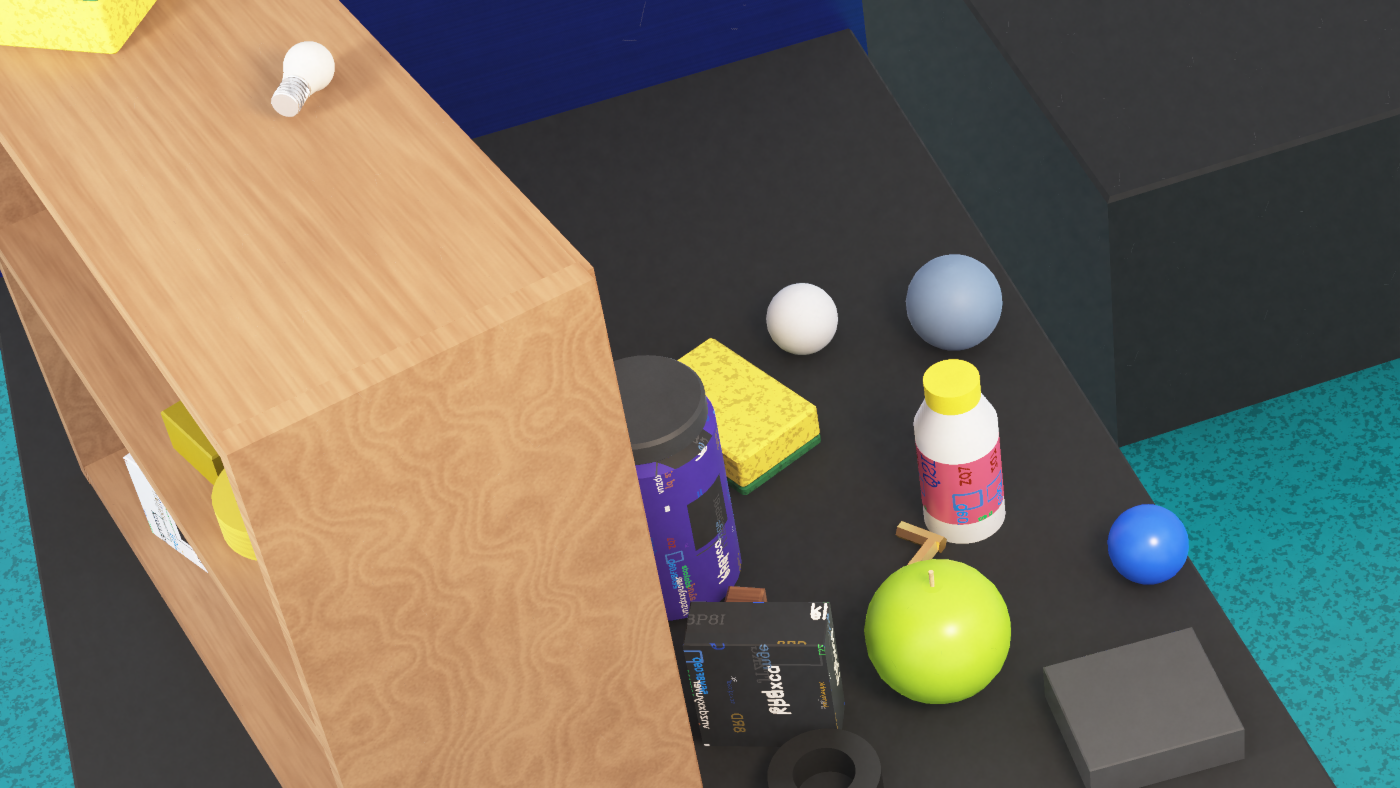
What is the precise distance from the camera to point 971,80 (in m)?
2.666

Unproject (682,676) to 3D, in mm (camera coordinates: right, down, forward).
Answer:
(-9, 151, 1450)

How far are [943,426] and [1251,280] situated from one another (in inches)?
43.15

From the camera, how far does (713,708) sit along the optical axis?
4.558 feet

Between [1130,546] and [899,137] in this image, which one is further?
[899,137]

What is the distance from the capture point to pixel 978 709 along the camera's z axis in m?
1.405

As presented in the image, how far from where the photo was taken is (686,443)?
1401 mm

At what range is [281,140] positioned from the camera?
121.2cm

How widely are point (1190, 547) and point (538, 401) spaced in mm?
1424

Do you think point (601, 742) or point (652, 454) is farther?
point (652, 454)

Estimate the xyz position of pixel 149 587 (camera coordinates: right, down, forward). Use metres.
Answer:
(-0.316, 0.111, 1.555)

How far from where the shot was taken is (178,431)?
1.318 meters

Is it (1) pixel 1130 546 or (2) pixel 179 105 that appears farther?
(1) pixel 1130 546

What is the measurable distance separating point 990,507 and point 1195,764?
0.200 m

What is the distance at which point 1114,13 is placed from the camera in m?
2.552

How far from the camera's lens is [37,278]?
57.51 inches

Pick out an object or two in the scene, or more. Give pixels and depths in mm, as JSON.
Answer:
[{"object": "ball", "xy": [802, 319], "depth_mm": 1596}, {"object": "sponge", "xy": [753, 416], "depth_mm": 1550}]

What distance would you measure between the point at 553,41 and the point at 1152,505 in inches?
22.65
